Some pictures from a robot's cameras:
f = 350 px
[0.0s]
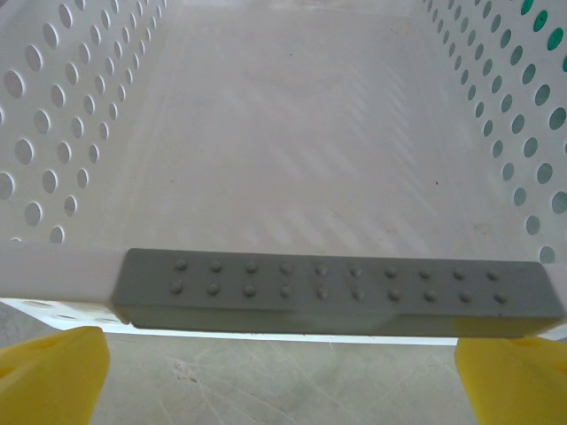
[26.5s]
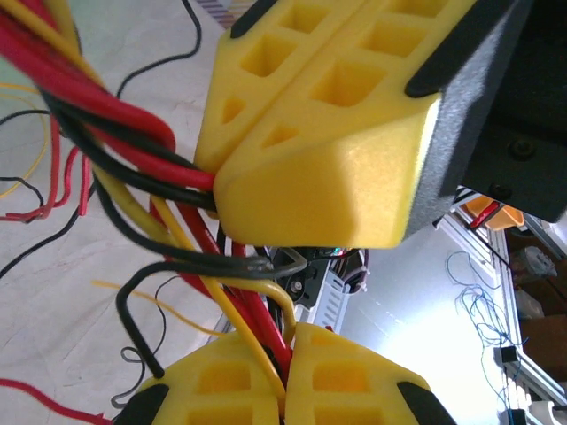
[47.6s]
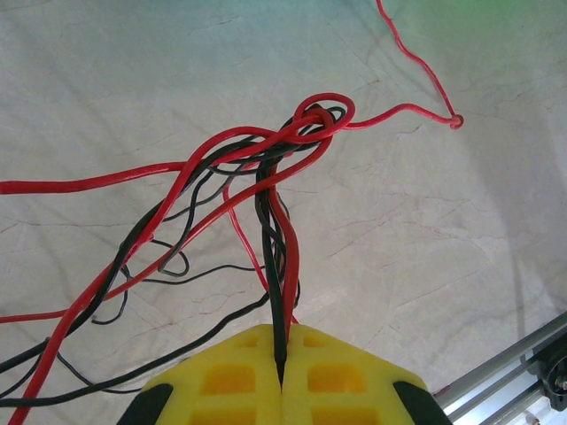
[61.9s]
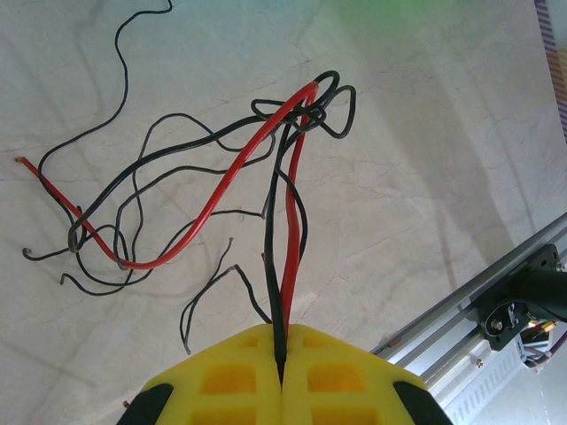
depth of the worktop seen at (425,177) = 0.387 m
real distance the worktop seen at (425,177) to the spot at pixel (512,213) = 0.181 m
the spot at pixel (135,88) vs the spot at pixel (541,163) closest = the spot at pixel (135,88)
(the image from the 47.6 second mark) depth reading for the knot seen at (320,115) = 0.118 m
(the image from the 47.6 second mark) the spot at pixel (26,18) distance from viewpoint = 0.186 m
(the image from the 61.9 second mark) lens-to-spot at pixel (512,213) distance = 0.471 m
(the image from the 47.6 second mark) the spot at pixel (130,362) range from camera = 0.211 m
